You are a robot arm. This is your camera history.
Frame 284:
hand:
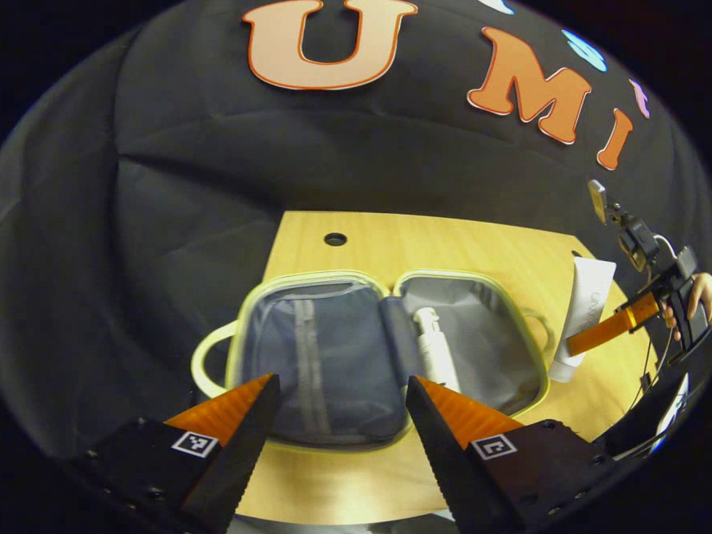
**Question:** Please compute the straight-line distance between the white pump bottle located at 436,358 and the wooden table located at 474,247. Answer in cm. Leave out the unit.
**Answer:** 43.8

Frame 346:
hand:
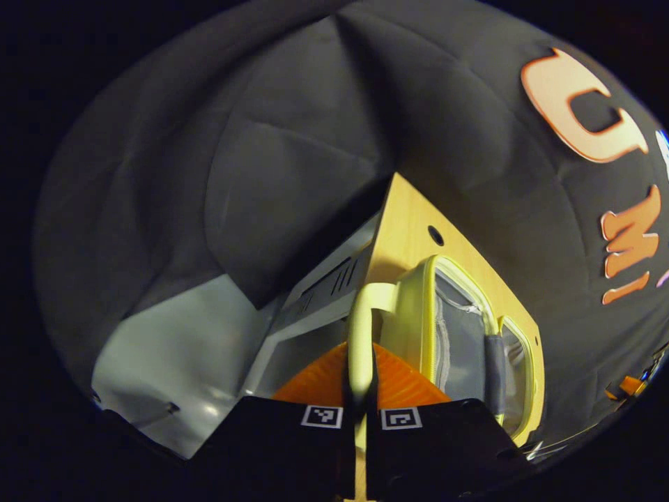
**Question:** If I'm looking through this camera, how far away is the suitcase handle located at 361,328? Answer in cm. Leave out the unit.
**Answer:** 12.6

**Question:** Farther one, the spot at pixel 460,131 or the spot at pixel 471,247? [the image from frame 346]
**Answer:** spot at pixel 471,247

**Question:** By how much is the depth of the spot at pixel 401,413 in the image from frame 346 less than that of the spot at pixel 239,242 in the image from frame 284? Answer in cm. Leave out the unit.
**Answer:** 61.1

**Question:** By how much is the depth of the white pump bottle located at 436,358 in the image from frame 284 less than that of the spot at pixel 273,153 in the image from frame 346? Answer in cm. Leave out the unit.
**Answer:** 7.6

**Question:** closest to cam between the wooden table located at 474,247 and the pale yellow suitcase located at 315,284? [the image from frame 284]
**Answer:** pale yellow suitcase

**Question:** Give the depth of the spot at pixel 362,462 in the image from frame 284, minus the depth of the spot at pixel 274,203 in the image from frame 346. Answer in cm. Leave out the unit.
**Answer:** -29.3

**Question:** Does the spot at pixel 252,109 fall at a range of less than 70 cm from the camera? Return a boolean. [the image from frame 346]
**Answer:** true

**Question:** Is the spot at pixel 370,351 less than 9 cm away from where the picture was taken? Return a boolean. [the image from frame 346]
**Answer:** false

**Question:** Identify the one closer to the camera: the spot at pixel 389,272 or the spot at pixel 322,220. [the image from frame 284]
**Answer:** spot at pixel 389,272

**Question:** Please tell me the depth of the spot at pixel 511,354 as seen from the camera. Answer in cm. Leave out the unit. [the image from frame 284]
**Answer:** 34.6

